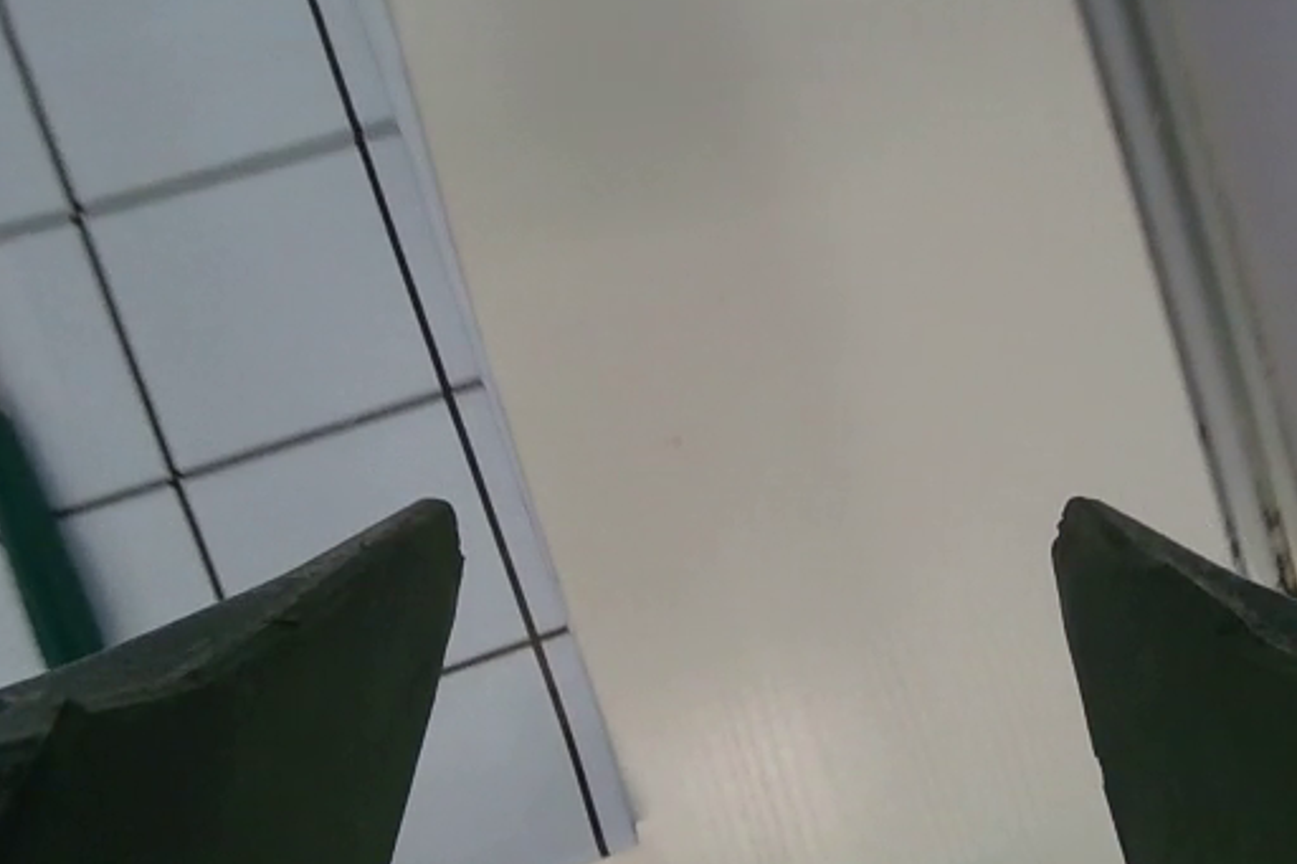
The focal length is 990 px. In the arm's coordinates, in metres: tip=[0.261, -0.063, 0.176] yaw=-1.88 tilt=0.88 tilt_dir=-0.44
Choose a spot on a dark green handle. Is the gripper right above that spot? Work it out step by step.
Dark green handle: pixel (64, 627)
Spot straight below the gripper: (673, 443)
Offset right in the picture ~ -0.175 m
Offset up in the picture ~ -0.050 m
Picture right, in the arm's axes = (cos(yaw), sin(yaw)) = (cos(-1.88), sin(-1.88)) = (-0.304, -0.953)
Picture up, in the arm's axes = (-sin(yaw), cos(yaw)) = (0.953, -0.304)
Move = offset right * picture right + offset up * picture up = -0.175 * (-0.304, -0.953) + (-0.050) * (0.953, -0.304) = (0.006, 0.182) m
Target = tip + move = (0.261, -0.063) + (0.006, 0.182) = (0.267, 0.119) m
Length of the move = sqrt(0.006**2 + 0.182**2) = 0.182 m
Lined up (within 0.02 m)? 0.182 >= 0.02, so no
